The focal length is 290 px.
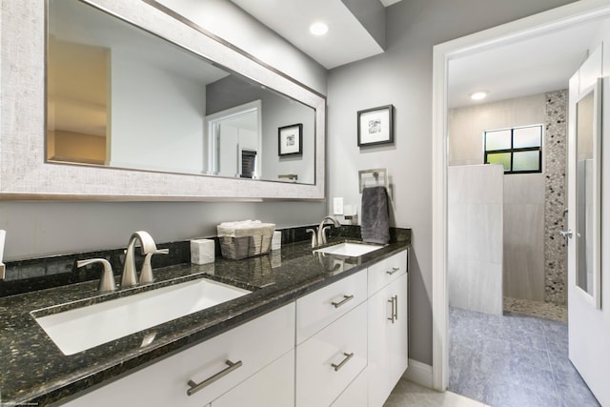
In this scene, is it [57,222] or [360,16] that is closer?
[57,222]

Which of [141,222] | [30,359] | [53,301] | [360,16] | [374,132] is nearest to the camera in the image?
[30,359]

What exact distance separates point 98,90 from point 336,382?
1.45 m

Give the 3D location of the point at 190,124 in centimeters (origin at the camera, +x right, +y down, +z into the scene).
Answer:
(-54, -37, 137)

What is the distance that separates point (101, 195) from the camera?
3.49 feet

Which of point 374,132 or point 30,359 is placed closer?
point 30,359

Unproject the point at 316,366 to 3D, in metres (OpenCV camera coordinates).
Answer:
(0.04, 0.60, 1.07)

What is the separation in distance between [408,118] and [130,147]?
1679mm

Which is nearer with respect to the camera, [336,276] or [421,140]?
[336,276]

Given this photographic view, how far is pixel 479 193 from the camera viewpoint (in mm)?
3207

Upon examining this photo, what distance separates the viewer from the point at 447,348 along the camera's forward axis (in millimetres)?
1910

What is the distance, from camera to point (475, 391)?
6.10ft

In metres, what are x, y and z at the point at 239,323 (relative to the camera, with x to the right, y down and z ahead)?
(-0.17, 0.32, 0.78)

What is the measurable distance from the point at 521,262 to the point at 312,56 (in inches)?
134

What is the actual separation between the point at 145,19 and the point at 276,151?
37.4 inches

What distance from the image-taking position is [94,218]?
108 cm

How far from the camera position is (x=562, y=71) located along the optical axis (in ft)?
9.38

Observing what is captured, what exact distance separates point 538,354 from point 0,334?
3.11 m

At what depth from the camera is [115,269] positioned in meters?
1.11

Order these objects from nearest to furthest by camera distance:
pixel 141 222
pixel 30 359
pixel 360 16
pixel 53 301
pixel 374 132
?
pixel 30 359 < pixel 53 301 < pixel 141 222 < pixel 360 16 < pixel 374 132

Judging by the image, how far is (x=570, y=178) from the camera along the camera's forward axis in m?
2.06

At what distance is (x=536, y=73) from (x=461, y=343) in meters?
2.72

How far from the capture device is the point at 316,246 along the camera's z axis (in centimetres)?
189
